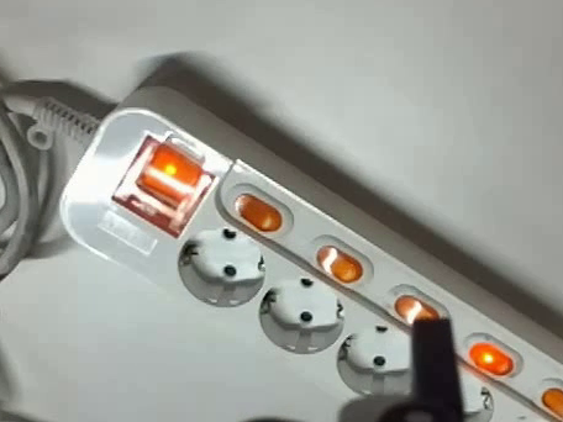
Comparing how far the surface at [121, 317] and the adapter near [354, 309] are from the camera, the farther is the surface at [121, 317].
